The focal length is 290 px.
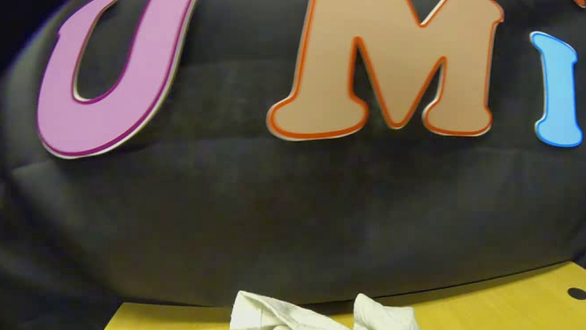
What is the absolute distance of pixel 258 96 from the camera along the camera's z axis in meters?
0.308

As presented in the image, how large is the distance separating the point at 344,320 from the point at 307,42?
0.452m

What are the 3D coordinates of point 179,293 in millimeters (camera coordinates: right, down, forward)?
(-189, 199, 371)

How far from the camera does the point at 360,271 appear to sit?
38.6cm

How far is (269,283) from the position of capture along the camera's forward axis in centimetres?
37.9

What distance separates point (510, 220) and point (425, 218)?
0.603 feet

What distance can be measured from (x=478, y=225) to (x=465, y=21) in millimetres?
375

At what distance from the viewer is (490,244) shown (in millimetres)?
388

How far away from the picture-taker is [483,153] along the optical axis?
1.185 feet

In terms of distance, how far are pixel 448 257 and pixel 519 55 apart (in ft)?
1.388

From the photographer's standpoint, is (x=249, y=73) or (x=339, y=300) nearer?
(x=249, y=73)

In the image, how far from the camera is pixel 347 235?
0.370 m

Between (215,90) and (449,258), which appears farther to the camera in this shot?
(449,258)

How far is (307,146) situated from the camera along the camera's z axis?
332 mm

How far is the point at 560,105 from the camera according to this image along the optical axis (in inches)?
13.77

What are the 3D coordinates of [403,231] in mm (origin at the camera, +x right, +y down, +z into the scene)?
(159, 107, 376)

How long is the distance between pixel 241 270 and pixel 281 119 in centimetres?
23.1

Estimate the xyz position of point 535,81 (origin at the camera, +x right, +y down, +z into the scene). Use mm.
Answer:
(388, -200, 342)

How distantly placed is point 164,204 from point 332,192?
21.5cm

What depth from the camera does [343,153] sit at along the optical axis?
1.115ft
